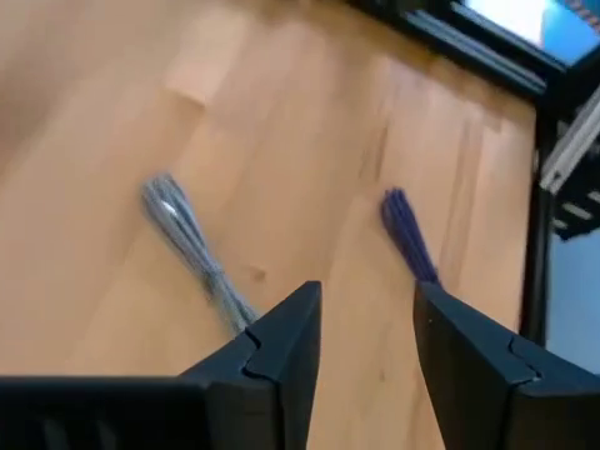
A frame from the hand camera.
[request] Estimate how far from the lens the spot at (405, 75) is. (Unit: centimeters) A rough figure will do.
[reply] 43 centimeters or so.
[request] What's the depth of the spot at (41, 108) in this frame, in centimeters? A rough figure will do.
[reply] Its depth is about 31 centimeters.
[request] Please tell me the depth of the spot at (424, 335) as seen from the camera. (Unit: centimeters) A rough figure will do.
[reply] Its depth is about 9 centimeters.
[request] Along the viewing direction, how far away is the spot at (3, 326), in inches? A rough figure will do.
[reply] The camera is 10 inches from the spot at (3, 326).
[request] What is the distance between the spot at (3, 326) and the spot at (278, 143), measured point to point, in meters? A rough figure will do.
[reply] About 0.23 meters, straight-line.
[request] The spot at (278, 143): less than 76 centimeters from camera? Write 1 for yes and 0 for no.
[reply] 1
